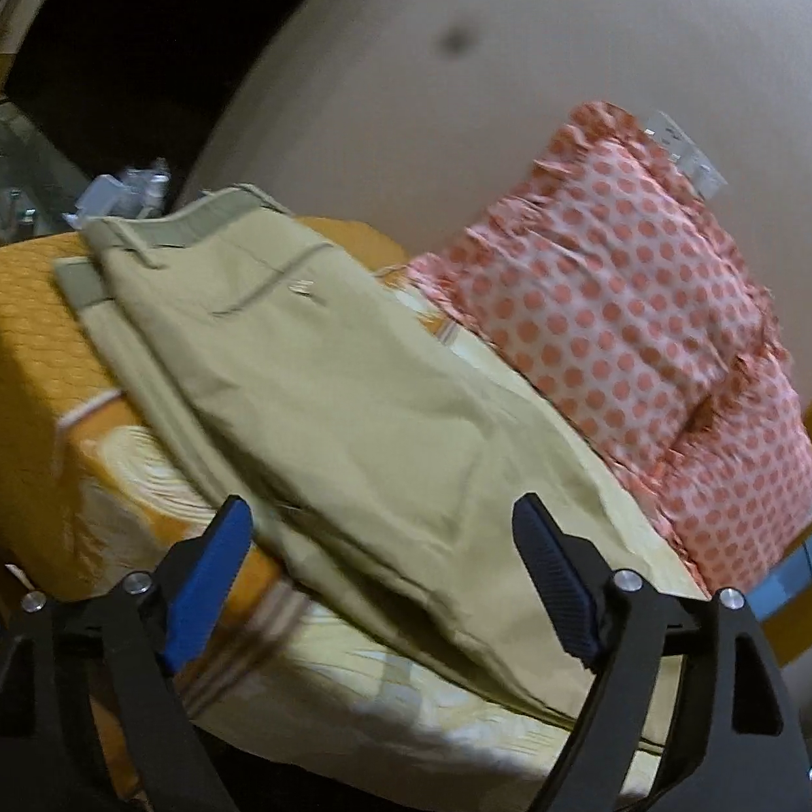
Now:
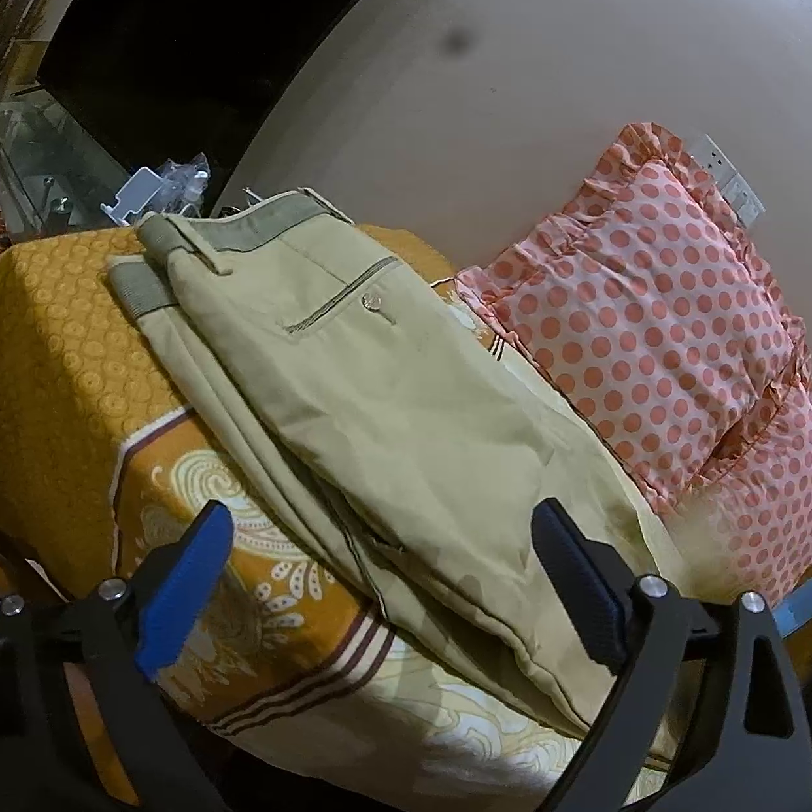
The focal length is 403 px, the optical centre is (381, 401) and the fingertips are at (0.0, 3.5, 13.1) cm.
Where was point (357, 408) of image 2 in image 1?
[278, 384]
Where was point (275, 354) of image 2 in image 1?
[195, 335]
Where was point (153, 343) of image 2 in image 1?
[91, 333]
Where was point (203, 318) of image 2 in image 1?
[133, 307]
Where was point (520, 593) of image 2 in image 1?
[440, 558]
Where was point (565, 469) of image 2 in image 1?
[512, 443]
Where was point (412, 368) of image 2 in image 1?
[340, 346]
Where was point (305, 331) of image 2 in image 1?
[232, 315]
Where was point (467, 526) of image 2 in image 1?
[386, 493]
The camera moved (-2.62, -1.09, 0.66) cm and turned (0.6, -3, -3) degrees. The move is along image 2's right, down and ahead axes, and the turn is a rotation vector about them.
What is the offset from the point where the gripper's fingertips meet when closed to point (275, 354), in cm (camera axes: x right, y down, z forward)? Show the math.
Match in image 1: (195, 335)
Lens distortion: too large to triangulate
Depth by eye ≈ 14.8 cm
Right of the camera = (x - centre x) × depth / focal length = (275 - 381) × 14.8 / 403 = -3.9 cm
Down from the camera = (y - centre y) × depth / focal length = (354 - 401) × 14.8 / 403 = -1.7 cm
From the fingertips = (right, down, depth) - fingertips = (-3.9, -1.7, 14.8) - (0.0, 3.5, 13.1) = (-3.9, -5.2, 1.7) cm
Is that point where the fingertips would close? no
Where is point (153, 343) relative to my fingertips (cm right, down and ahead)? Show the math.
Match in image 1: (91, 333)
Lens distortion: too large to triangulate
Depth by eye ≈ 13.7 cm
Right of the camera ≈ -8.8 cm
Down from the camera ≈ -2.3 cm
From the fingertips = (right, down, depth) - fingertips = (-8.8, -2.3, 13.7) - (0.0, 3.5, 13.1) = (-8.8, -5.8, 0.6) cm
Is that point where the fingertips would close? no
